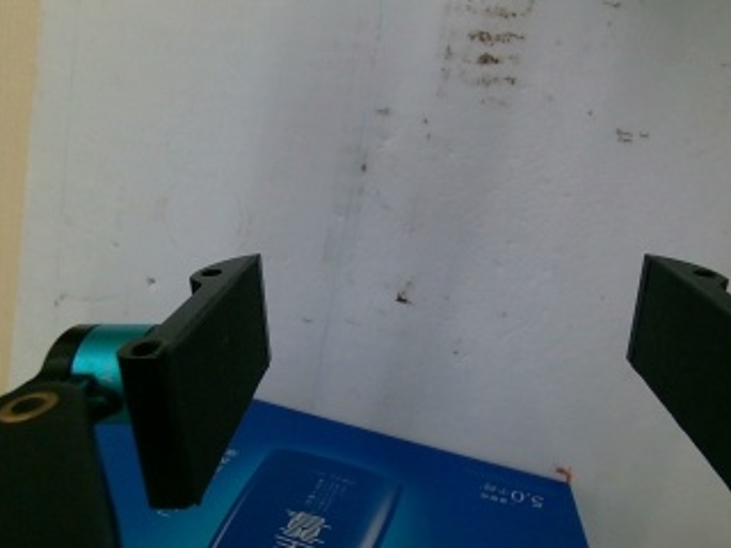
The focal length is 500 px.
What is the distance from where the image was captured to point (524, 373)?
0.884 feet

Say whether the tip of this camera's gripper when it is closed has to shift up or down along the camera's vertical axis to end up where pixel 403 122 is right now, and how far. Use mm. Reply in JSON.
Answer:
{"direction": "up", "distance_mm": 89}

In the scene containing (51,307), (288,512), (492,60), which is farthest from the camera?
(51,307)

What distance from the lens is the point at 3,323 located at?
35.4cm

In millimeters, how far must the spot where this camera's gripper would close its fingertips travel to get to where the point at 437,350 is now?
171

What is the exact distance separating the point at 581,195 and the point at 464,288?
0.08 meters

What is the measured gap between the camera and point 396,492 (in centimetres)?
23.9

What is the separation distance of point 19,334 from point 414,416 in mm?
262

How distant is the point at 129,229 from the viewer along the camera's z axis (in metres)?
0.31

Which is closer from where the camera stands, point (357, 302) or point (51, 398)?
point (51, 398)

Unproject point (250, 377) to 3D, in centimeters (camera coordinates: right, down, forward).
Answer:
(-2.2, 2.0, 9.8)

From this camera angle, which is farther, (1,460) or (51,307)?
(51,307)

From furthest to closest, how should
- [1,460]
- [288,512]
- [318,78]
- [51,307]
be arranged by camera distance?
[51,307] > [318,78] > [288,512] > [1,460]

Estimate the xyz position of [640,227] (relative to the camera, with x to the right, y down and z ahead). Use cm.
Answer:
(14.4, -2.4, 24.6)

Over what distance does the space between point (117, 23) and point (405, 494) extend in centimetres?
30.3

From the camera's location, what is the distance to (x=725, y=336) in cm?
7.5

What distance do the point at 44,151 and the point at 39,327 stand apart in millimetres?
111

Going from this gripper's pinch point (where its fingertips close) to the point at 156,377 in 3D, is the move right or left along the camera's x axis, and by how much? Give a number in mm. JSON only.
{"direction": "left", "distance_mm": 48}

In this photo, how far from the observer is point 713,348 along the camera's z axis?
0.08 metres

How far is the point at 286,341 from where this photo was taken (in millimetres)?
298

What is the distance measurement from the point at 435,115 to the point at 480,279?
0.09m

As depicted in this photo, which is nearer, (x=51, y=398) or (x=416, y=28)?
(x=51, y=398)

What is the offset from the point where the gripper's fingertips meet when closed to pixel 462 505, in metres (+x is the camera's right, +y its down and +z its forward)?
(0.028, 0.105, 0.125)

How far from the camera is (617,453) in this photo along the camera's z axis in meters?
0.26

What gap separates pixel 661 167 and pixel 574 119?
51 mm

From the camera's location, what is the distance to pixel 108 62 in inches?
11.80

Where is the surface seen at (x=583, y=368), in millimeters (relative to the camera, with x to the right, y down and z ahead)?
(120, 52, 262)
